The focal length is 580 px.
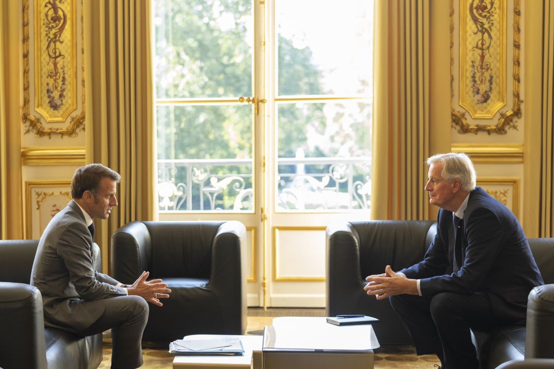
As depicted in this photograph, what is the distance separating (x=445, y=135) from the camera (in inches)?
167

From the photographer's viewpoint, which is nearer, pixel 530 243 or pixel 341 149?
pixel 530 243

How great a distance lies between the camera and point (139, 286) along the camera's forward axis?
8.96ft

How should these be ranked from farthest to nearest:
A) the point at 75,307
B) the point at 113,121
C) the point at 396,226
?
the point at 113,121
the point at 396,226
the point at 75,307

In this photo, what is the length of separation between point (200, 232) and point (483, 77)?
2368 millimetres

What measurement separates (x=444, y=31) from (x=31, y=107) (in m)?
3.24

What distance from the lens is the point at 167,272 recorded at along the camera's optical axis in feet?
12.6

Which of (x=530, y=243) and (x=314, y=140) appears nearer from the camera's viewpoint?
(x=530, y=243)

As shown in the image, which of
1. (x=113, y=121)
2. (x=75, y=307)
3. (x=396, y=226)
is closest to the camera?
(x=75, y=307)

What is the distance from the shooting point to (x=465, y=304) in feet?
8.30

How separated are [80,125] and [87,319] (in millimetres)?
2432

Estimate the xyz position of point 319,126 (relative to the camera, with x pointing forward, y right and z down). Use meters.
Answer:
(4.61, 0.34, -0.46)

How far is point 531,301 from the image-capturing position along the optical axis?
199 centimetres

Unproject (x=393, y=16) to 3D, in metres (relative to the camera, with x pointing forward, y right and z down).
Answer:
(4.26, 0.85, -1.23)

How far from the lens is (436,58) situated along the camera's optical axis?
14.0 feet

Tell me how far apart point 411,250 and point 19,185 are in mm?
3059

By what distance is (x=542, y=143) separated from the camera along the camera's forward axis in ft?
13.8

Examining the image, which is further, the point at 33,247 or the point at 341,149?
the point at 341,149

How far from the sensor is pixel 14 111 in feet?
15.0

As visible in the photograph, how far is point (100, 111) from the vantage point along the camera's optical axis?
4.46m

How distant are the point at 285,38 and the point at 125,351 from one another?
286 centimetres

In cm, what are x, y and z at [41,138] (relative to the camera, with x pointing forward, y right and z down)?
(464, -188, -36)

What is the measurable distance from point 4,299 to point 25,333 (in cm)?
14
